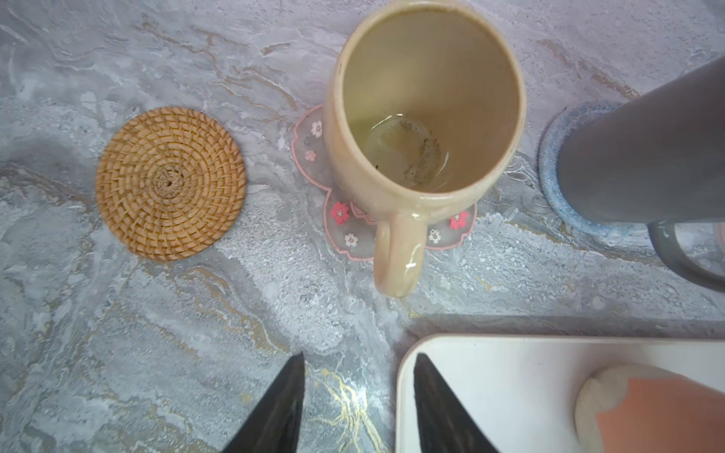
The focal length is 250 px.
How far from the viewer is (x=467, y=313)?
0.199 m

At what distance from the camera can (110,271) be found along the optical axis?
19.1cm

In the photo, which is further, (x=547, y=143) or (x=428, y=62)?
(x=547, y=143)

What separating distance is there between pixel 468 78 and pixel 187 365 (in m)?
0.259

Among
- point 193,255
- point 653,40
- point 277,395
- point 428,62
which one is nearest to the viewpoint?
point 277,395

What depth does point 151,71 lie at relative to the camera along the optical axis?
0.199 meters

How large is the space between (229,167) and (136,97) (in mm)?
91

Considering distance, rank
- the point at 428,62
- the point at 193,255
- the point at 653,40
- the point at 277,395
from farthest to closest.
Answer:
1. the point at 653,40
2. the point at 193,255
3. the point at 428,62
4. the point at 277,395

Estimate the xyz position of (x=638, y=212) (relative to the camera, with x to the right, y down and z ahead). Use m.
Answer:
(0.181, -0.006, 0.165)

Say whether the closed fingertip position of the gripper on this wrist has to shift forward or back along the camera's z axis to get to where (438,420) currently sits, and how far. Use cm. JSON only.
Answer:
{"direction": "back", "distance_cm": 2.7}

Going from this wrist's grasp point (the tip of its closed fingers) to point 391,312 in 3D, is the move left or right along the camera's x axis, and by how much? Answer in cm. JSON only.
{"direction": "right", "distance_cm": 2.5}

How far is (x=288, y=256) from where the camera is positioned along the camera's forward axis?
0.644ft

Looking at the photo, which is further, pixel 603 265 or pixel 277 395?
pixel 603 265

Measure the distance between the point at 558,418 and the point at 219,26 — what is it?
38.9cm

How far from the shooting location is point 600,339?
0.606 ft

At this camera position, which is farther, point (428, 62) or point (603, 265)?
point (603, 265)

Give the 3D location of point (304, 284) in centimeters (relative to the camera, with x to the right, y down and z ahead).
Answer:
(-4.3, 4.5, 19.6)

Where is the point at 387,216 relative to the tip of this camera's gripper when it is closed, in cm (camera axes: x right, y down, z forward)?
(1.5, -5.4, 3.3)

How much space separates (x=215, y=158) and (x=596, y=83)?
314mm

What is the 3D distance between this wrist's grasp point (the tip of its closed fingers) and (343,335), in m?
0.106

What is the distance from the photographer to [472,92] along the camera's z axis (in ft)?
0.454

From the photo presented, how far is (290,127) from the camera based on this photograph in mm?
201

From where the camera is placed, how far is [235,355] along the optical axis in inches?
7.52

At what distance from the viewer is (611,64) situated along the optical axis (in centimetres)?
21.4

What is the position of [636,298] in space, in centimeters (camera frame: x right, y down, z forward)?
(22.3, 5.7, 20.4)

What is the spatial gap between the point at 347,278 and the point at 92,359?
7.70 inches

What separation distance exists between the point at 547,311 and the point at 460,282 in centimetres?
7.3
